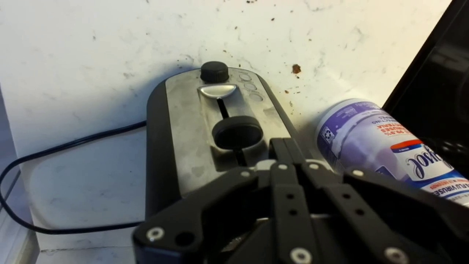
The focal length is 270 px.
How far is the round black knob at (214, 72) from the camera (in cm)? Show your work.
Real span: about 2.7 cm
Edges: (200, 72), (228, 72)
Span in the image = 228 - 200 = 28 px
Distance = focal length * real span / span in the image = 270 * 2.7 / 28 = 26.0 cm
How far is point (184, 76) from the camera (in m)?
0.277
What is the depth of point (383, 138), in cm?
32.1
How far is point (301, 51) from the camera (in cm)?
32.4
